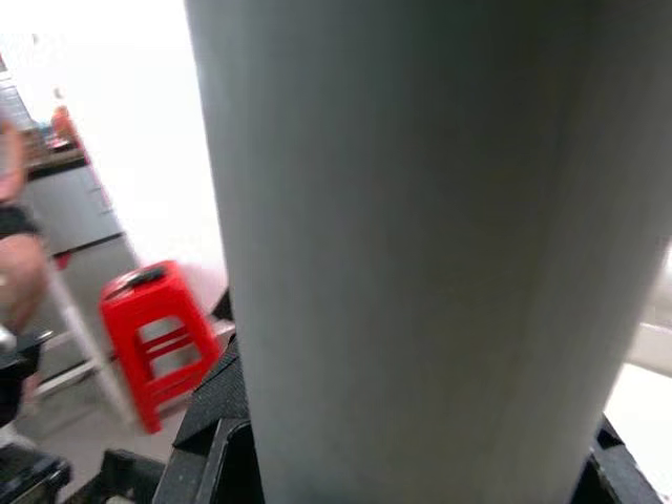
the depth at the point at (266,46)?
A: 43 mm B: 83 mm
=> A
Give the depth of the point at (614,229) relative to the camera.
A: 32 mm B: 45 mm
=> B
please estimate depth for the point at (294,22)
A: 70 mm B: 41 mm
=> B
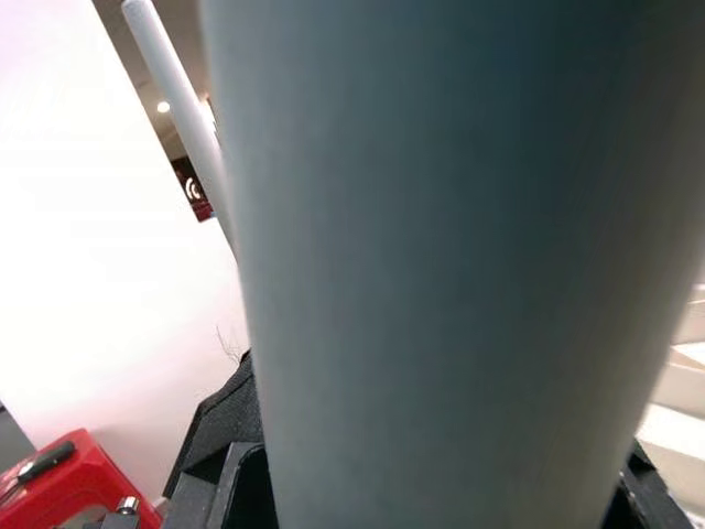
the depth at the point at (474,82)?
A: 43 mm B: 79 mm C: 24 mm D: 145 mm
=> A
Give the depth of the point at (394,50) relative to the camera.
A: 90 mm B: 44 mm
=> B
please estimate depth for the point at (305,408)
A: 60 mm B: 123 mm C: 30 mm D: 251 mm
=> A
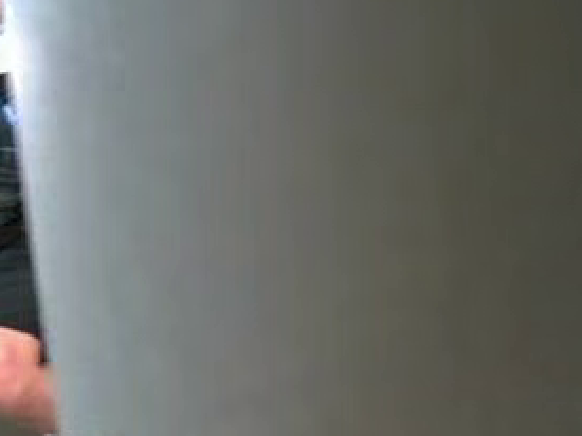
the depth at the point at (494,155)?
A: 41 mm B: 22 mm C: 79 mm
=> A
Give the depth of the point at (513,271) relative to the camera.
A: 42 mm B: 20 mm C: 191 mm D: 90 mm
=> A
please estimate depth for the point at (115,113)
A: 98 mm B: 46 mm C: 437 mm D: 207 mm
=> B
